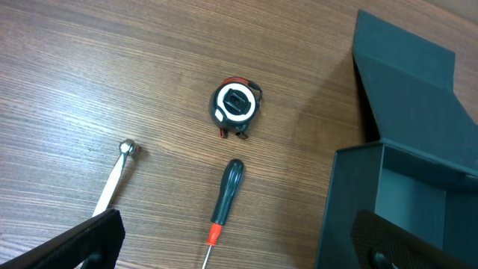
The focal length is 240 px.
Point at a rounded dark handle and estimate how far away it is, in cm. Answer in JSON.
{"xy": [233, 175], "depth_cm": 27.7}
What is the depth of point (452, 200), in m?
0.353
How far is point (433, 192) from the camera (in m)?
0.360
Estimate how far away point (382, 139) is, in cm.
25.9
